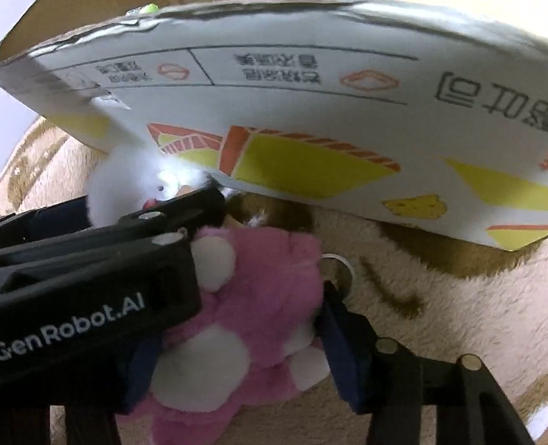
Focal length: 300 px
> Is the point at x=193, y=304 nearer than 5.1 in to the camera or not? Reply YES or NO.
YES
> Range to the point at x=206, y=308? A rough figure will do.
4 in
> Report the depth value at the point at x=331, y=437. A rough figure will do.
4 in
